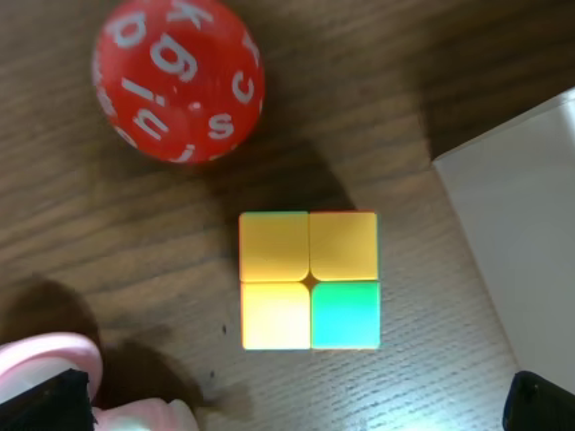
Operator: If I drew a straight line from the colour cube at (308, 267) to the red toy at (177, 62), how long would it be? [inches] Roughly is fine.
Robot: 3 inches.
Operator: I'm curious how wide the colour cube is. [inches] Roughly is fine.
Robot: 2 inches.
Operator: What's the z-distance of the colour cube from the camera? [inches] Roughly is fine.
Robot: 6 inches.
